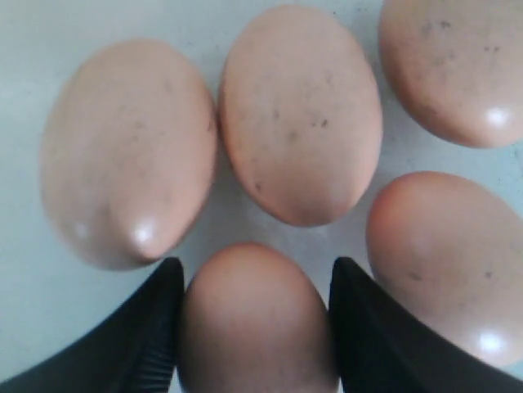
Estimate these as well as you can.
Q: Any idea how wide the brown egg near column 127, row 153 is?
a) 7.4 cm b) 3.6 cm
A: b
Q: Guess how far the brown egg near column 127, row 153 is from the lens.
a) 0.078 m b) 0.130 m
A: a
